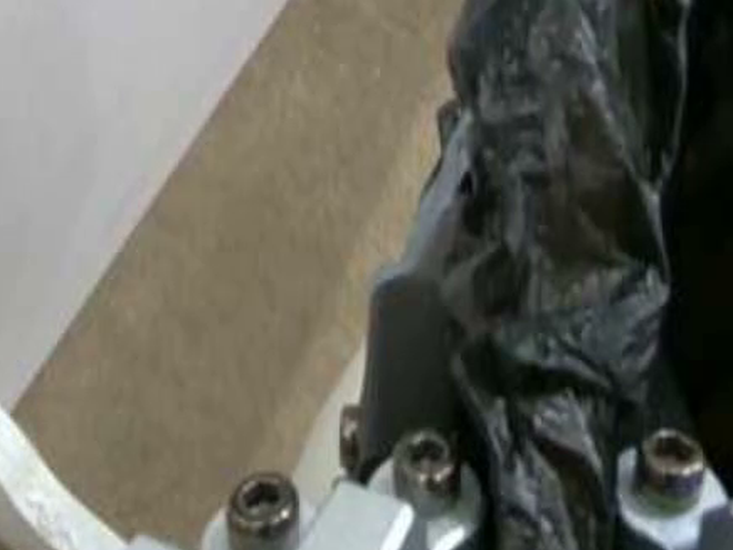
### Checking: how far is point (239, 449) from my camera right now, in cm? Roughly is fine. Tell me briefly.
The camera is separated from point (239, 449) by 58 centimetres.

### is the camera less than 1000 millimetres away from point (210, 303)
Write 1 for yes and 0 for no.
1

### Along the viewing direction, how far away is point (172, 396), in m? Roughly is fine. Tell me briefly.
The camera sees point (172, 396) at a depth of 0.58 metres.

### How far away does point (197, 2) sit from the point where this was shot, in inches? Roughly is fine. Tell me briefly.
The distance from the camera to point (197, 2) is 22 inches.

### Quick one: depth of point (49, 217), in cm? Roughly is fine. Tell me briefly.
From the viewpoint of this photo, point (49, 217) is 48 centimetres away.

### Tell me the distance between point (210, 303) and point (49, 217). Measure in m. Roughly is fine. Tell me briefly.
Going straight from point (210, 303) to point (49, 217) covers 0.16 metres.

